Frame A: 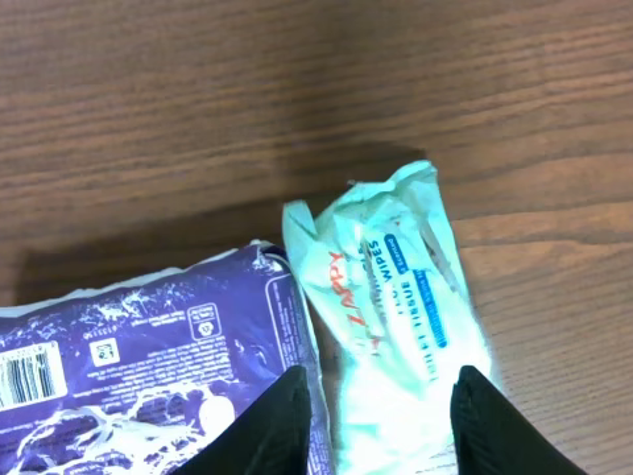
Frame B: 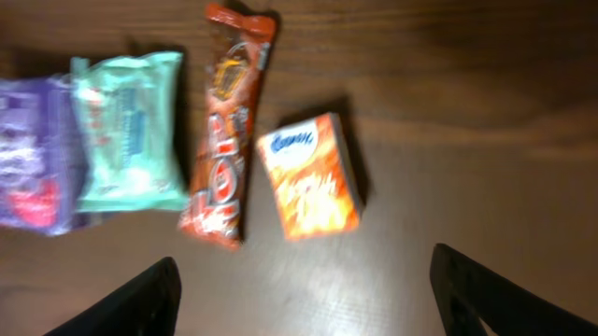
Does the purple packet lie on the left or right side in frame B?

left

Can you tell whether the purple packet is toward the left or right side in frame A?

left

